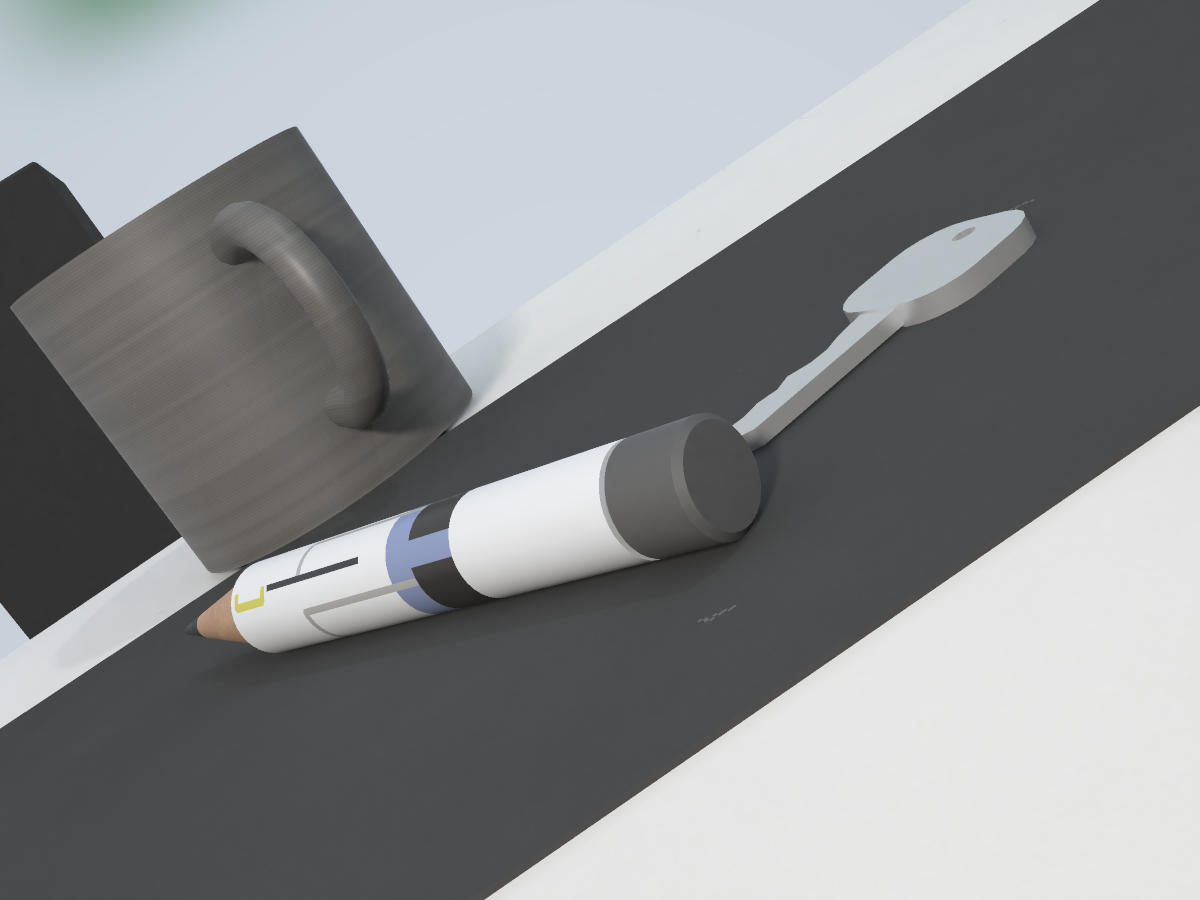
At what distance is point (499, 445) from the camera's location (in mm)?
286

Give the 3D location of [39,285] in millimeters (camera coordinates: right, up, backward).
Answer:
(-124, 36, -306)

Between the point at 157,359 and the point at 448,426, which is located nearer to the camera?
the point at 157,359

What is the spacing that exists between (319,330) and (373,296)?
0.158ft

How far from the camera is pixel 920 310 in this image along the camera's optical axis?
201 mm

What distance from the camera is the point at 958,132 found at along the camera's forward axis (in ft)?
0.985

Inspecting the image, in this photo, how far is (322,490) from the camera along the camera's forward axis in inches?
12.45

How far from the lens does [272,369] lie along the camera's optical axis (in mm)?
310

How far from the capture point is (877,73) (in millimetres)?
451

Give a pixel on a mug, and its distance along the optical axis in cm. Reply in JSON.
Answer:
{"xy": [248, 353], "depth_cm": 30.8}

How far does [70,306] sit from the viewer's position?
0.306m

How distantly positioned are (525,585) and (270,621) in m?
0.058

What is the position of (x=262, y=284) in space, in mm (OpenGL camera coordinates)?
(-75, 37, -308)

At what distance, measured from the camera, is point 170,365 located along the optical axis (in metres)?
0.307

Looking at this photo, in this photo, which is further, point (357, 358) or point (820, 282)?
point (357, 358)

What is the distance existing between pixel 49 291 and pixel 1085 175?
21.6cm

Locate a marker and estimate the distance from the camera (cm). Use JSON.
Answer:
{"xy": [503, 539], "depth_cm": 18.3}

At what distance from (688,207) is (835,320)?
0.684 feet

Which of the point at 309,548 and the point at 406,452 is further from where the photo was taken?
the point at 406,452
